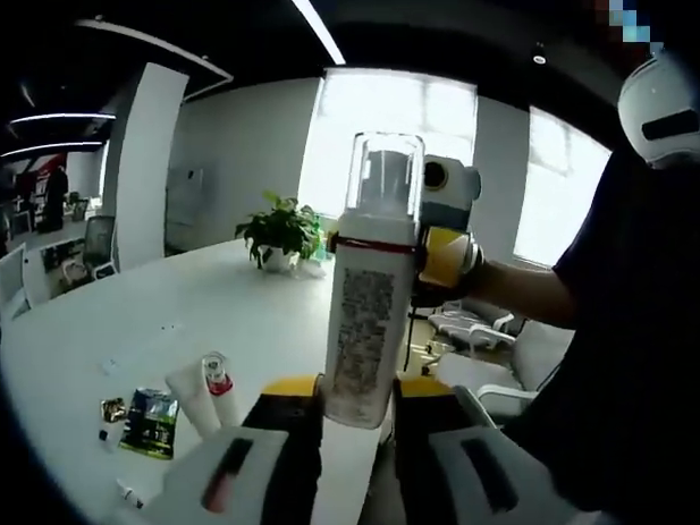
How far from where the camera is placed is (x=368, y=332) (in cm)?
8.3

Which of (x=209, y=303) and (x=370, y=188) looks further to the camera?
(x=209, y=303)

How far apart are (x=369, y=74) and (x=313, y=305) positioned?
2.642 metres

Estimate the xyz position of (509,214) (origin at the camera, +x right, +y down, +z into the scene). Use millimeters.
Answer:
(1648, -501, 2042)

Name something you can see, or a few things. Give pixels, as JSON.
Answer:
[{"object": "white table", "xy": [140, 323]}]

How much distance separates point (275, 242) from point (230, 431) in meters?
1.011

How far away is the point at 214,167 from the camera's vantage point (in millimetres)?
2626

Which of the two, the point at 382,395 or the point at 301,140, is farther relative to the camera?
the point at 301,140

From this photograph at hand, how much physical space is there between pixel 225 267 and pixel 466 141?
2426 mm

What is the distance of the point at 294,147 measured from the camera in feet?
7.915

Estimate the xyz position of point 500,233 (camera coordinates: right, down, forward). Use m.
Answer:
(1.547, -0.310, 2.100)

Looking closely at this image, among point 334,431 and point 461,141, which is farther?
point 461,141

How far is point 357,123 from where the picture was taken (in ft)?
7.433

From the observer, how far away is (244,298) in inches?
30.88

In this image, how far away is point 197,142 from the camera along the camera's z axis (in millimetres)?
2609

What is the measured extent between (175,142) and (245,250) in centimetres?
314.6

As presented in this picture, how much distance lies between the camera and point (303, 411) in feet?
0.257

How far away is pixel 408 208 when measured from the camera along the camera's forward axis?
0.078 metres
